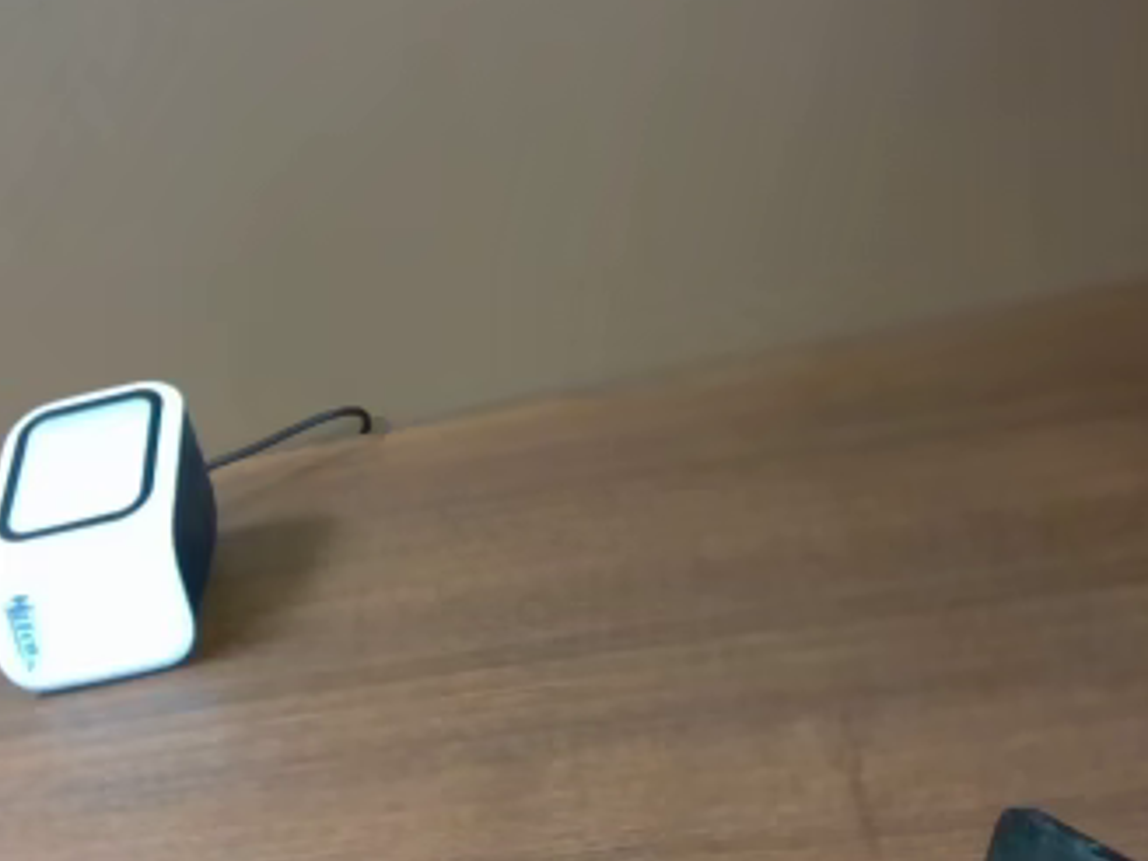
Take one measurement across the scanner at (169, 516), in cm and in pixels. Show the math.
True size ≈ 12.5 cm
Opposite edges: (149, 674), (185, 397)
Size in the image = sqrt((185 - 149)^2 + (674 - 397)^2) = 279 px
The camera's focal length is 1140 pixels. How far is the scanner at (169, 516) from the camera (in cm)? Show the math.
Depth = focal length * true size / size in the image = 1140 * 12.5 / 279 = 51.1 cm
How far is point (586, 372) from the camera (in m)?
0.630
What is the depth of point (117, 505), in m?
0.477
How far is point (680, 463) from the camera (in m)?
0.530
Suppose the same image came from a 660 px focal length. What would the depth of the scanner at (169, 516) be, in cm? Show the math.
Depth = focal length * true size / size in the image = 660 * 12.5 / 279 = 29.6 cm
